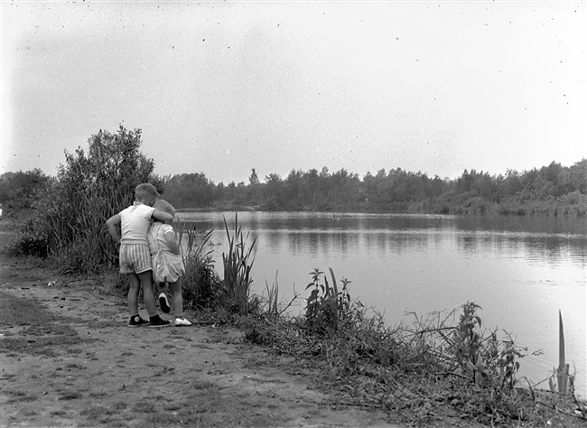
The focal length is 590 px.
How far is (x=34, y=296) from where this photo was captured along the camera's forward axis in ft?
25.0

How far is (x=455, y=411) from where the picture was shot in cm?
359

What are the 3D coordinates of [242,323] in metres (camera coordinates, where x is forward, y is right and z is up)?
(5.82, -0.50, -1.08)

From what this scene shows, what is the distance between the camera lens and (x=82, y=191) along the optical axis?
11641 mm

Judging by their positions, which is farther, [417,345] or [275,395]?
[417,345]

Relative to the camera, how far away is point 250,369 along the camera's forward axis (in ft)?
14.5

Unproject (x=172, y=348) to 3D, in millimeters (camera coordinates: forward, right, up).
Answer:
(4965, -1016, -1138)

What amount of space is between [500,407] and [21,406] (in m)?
2.86

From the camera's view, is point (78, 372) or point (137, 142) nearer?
point (78, 372)

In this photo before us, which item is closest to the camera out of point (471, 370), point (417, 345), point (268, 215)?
point (471, 370)

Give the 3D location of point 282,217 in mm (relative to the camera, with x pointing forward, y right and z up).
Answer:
(61812, -1185, -332)

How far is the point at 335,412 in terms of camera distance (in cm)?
347

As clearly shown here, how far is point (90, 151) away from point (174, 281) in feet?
26.1

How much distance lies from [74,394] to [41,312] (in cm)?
314

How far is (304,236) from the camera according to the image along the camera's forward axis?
102 ft

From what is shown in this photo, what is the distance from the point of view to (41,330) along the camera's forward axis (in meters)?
5.59

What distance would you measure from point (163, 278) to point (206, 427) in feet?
9.80

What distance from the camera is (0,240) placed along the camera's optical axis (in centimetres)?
1683

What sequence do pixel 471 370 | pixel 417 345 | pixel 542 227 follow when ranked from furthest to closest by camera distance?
pixel 542 227, pixel 417 345, pixel 471 370

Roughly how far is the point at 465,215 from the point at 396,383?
207ft

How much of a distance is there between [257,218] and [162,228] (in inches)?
2073

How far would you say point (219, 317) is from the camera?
6312 millimetres
